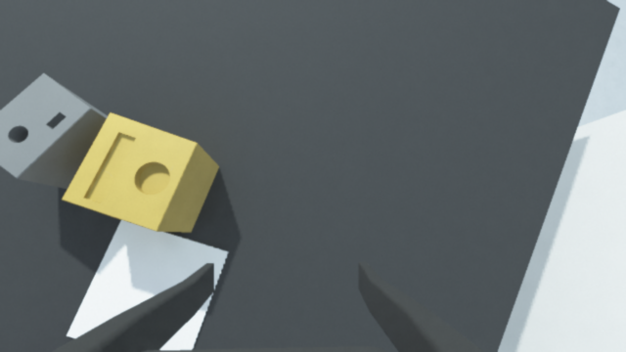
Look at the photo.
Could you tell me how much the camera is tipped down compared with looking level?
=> 77 degrees
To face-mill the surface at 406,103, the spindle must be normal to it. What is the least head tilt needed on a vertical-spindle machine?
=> 0 degrees
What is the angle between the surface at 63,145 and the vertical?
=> 0 degrees
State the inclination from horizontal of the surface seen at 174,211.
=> 90 degrees
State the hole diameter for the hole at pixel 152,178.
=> 1 inch
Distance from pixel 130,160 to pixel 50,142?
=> 2 inches
